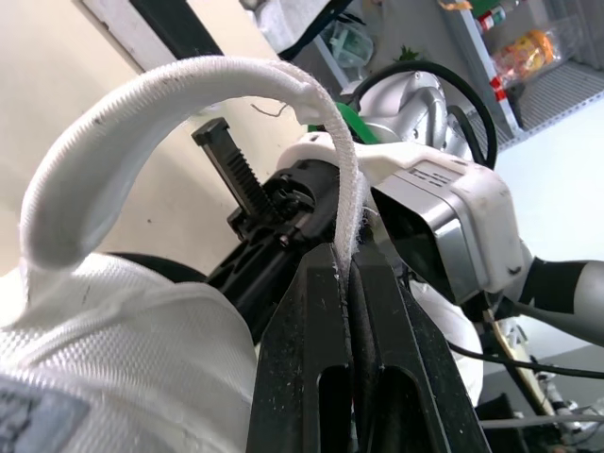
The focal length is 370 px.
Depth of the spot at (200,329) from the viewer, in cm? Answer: 9.5 cm.
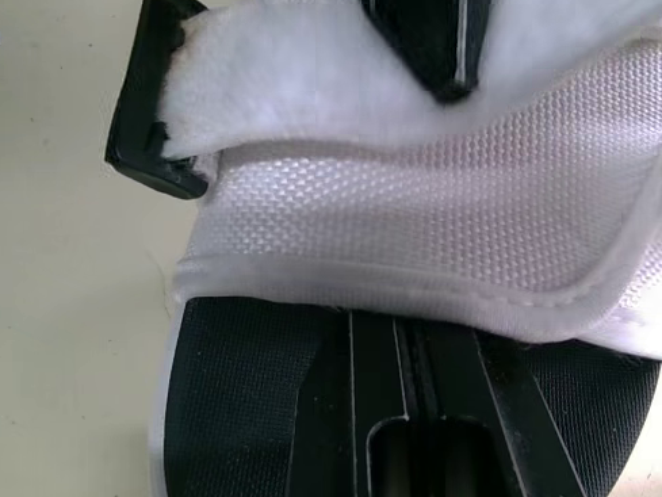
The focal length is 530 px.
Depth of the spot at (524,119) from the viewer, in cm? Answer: 7.7 cm.
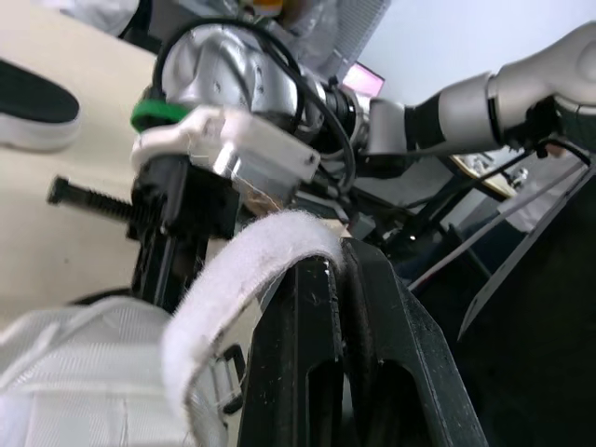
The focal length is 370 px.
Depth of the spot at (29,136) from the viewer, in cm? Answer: 27.5 cm.
